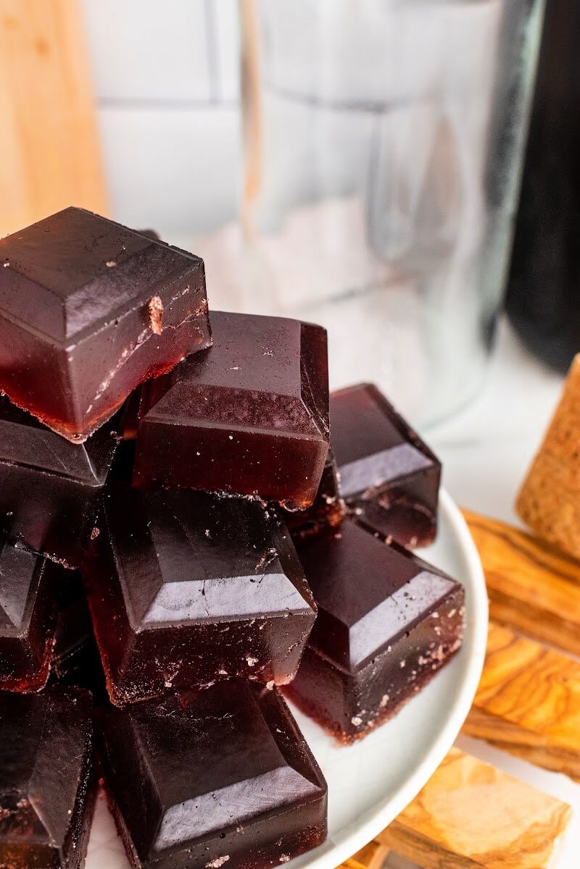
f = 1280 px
the dark purple gummy cube at column 195, row 592 span across (cm) ... 2.1
the dark purple gummy cube at column 195, row 592 z distance from camera (cm) ... 14.0
